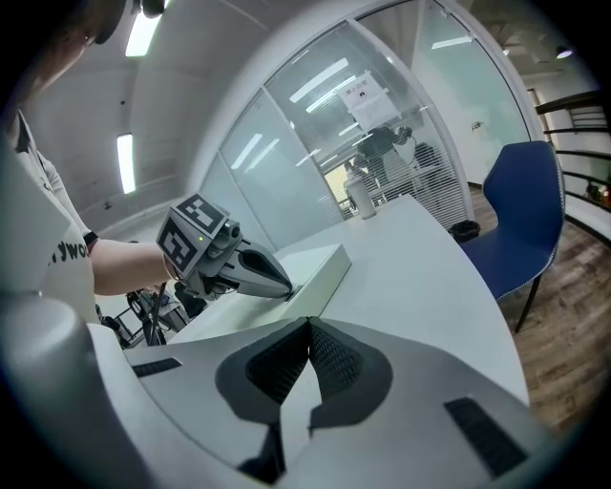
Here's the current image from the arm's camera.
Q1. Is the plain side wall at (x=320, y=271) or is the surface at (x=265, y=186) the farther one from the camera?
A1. Seen from the camera, of the plain side wall at (x=320, y=271) and the surface at (x=265, y=186) the further one is the surface at (x=265, y=186).

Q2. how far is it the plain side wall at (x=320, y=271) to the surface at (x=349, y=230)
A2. The 3D distance between the plain side wall at (x=320, y=271) and the surface at (x=349, y=230) comes to 14.7 inches.

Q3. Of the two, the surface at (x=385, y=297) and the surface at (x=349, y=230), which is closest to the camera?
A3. Depth-wise, of the surface at (x=385, y=297) and the surface at (x=349, y=230), the nearer is the surface at (x=385, y=297).

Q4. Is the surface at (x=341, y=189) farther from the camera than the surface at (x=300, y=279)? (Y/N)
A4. Y

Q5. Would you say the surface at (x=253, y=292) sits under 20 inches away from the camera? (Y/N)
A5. Y

